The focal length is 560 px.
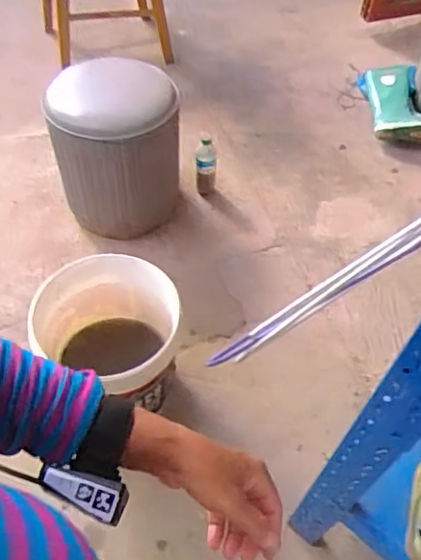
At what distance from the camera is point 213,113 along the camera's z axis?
2085 millimetres

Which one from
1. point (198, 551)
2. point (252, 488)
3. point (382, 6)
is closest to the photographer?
point (252, 488)

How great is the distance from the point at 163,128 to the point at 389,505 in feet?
3.493

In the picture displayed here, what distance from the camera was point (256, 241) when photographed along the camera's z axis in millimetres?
1788

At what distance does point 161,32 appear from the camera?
7.654ft

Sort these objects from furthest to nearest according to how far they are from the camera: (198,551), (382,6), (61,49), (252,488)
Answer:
(382,6) > (61,49) > (198,551) > (252,488)

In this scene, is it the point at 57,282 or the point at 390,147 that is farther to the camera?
the point at 390,147

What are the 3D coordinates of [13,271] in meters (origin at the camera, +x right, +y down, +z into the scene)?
(-0.589, -0.024, 1.694)

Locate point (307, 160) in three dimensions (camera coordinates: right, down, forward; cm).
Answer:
(34.0, -41.9, 196.1)

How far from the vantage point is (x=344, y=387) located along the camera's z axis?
155.0 cm

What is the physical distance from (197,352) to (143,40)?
54.31 inches

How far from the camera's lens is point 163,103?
161.2 cm

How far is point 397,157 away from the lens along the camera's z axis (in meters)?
2.072

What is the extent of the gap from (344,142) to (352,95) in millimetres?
340

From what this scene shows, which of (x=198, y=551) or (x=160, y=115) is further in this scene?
(x=160, y=115)

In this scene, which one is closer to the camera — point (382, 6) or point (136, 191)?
point (136, 191)

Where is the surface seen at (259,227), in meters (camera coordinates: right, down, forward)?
(0.158, -0.169, 1.810)

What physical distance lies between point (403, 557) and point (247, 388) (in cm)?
57.8

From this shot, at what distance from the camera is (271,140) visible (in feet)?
6.521

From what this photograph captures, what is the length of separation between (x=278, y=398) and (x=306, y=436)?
0.379 feet

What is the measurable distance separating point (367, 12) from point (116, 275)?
1923mm

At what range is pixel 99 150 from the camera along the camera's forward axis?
59.57 inches

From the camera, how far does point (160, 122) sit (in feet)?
5.126
